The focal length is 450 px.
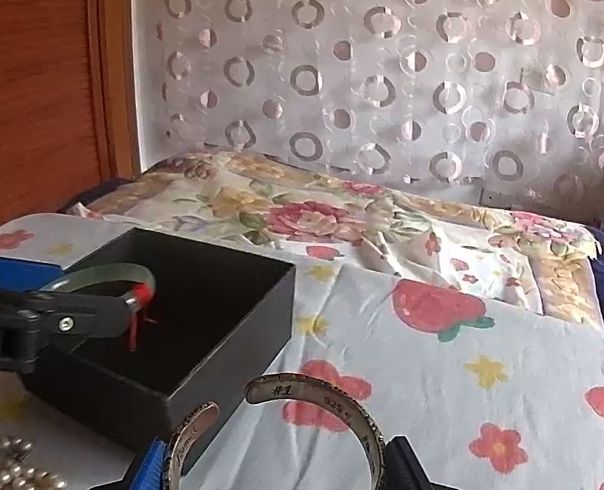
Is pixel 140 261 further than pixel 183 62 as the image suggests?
No

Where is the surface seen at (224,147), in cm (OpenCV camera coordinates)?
(-38.3, -50.4, 224.7)

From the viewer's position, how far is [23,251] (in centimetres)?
40.3

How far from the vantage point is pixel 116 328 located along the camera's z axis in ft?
0.603

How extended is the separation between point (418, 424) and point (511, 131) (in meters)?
1.927

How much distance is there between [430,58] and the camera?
1.818m

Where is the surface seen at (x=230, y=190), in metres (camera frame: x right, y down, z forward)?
(-0.197, -0.155, 1.252)

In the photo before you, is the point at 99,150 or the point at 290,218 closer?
the point at 290,218

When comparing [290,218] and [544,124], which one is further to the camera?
[544,124]

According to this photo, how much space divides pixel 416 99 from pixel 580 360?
5.938 feet

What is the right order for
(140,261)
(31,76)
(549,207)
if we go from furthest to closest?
1. (549,207)
2. (31,76)
3. (140,261)

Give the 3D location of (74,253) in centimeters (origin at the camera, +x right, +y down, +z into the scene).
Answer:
(-21.7, 0.1, 39.9)

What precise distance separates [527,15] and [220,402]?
203.2cm

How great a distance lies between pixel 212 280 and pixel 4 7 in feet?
3.406

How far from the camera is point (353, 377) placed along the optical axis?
0.875 feet

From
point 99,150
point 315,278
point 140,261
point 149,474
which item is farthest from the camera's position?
point 99,150

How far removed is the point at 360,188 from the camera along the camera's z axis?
1.385 m

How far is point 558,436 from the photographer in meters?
0.225

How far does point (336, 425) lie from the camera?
231mm

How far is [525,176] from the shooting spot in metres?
1.877

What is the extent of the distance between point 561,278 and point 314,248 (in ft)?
1.959

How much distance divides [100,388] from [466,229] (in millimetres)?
1148

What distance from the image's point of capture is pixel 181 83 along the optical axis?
84.70 inches
